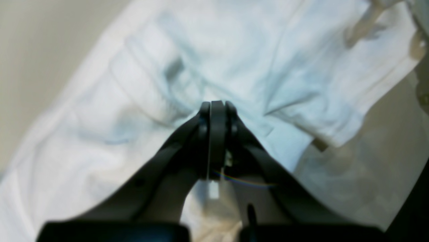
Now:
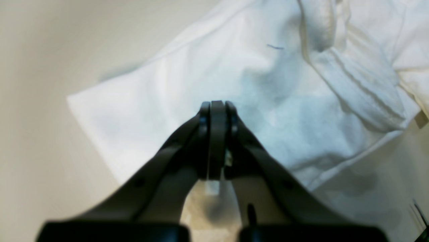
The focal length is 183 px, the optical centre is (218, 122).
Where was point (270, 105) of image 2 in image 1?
hidden
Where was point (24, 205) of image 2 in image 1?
out of view
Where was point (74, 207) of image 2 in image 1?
out of view
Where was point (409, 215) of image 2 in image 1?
out of view
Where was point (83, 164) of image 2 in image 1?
out of view
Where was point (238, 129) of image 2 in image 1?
on the gripper
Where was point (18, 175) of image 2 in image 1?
out of view
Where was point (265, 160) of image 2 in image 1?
on the gripper
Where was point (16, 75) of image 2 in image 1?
out of view
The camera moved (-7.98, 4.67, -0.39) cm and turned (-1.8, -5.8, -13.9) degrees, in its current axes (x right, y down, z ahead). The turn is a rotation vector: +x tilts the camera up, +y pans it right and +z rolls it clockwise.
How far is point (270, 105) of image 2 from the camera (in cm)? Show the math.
Same point in image 1: hidden, so can't triangulate
Depth by eye ≈ 14.5 cm
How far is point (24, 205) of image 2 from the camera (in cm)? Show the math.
Same point in image 1: out of view, so can't triangulate
Depth by eye ≈ 15.1 cm
